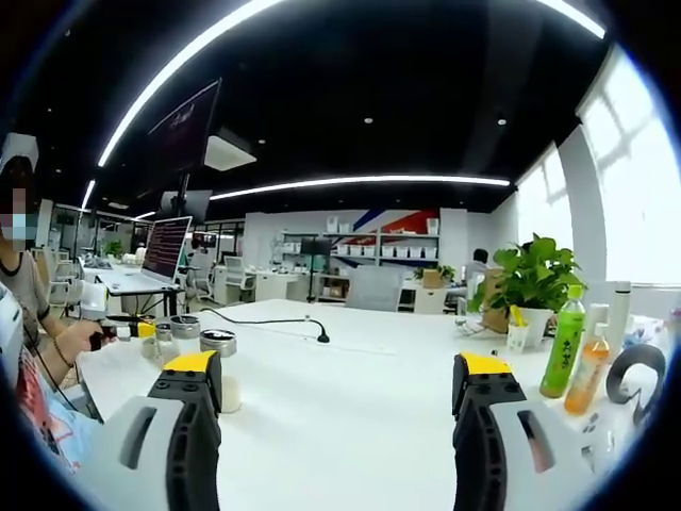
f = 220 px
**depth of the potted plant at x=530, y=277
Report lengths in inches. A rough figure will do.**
Somewhere near 19 inches.

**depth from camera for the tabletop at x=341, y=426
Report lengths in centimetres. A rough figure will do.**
Estimated at 25 centimetres.

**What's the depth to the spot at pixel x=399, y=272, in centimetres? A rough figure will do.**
I'd estimate 155 centimetres.

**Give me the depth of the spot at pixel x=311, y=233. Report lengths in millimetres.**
That's 5606 millimetres.

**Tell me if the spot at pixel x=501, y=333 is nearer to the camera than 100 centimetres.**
Yes

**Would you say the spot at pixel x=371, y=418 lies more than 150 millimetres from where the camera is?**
Yes

